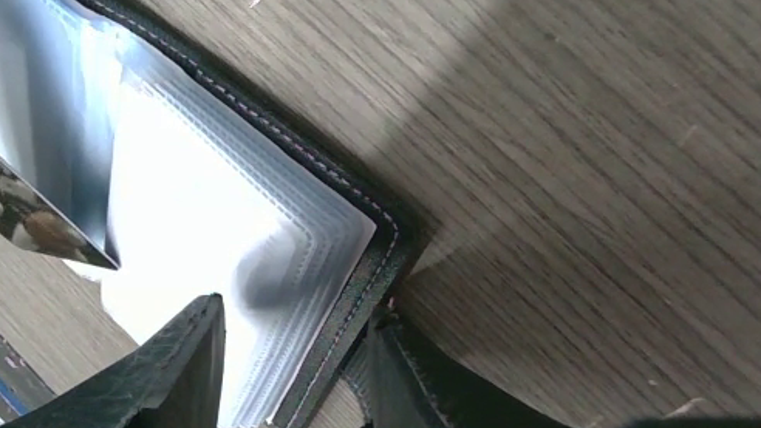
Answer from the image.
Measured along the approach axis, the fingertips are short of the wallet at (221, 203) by 1.5 cm.
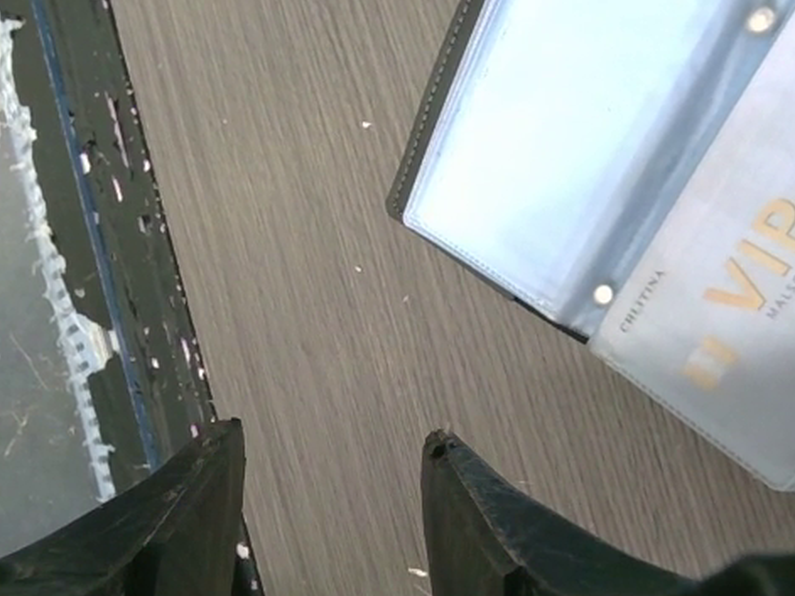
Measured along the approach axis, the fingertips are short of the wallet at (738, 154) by 5.5 cm.
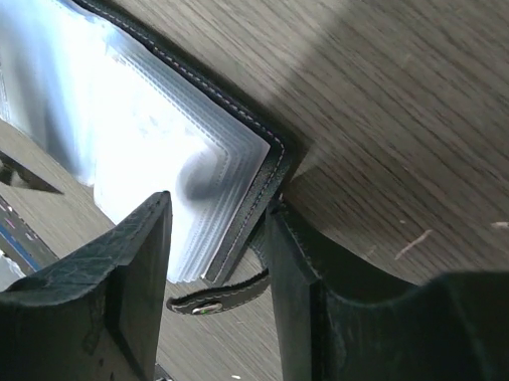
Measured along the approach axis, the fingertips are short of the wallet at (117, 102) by 3.1 cm.
